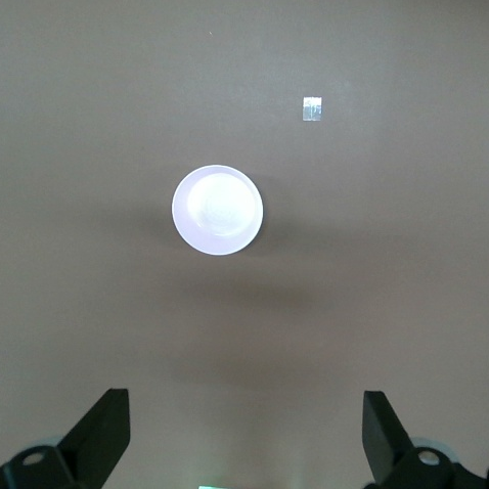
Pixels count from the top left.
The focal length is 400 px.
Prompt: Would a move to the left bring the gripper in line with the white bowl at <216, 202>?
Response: yep

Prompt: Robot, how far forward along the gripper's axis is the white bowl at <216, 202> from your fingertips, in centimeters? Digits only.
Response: 41.1

